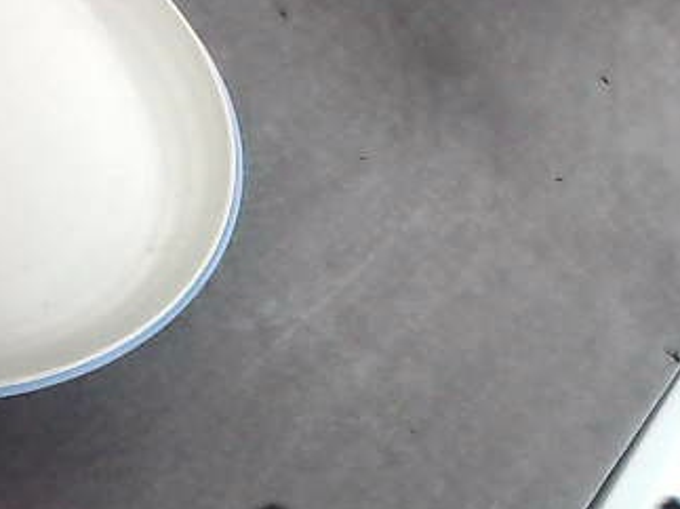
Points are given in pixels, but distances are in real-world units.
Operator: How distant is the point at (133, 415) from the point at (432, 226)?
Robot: The distance is about 15.8 cm.
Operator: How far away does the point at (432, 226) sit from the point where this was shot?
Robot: Roughly 43.6 cm.
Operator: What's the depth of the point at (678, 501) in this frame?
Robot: Looks like 41.9 cm.
